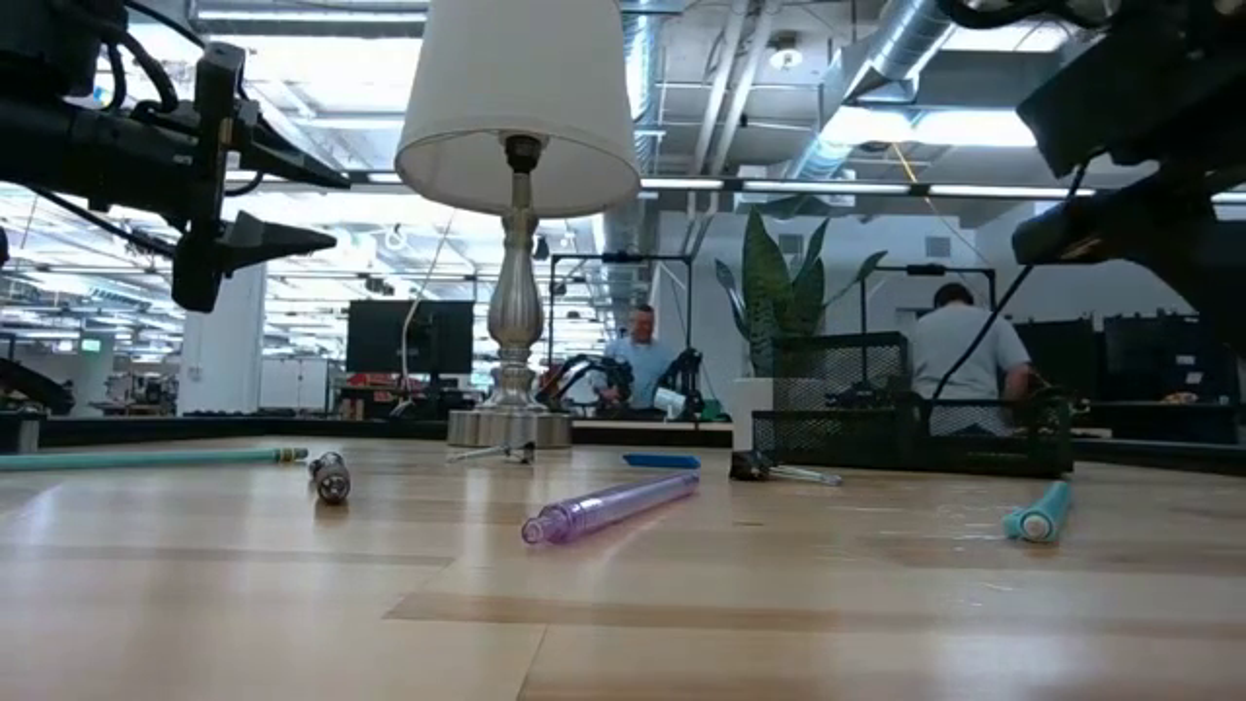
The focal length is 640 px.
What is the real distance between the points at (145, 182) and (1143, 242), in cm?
53.6
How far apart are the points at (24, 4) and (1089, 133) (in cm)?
55.1
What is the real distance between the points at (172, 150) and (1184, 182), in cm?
54.1
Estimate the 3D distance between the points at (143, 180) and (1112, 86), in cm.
50.4
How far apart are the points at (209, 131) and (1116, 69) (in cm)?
48.3
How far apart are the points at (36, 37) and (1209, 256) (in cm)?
60.7
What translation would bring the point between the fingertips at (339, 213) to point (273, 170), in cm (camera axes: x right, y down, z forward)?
-2.0, -1.7, -5.6
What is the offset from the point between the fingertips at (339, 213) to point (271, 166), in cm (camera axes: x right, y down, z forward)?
-2.0, -1.9, -5.9
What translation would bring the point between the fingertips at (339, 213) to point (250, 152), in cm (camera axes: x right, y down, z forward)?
-2.6, -2.4, -7.2
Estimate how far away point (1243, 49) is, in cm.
20.3
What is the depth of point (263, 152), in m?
0.418
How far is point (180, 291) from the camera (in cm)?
45.6
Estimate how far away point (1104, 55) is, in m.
0.203
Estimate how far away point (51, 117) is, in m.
0.380
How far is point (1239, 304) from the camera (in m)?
0.236
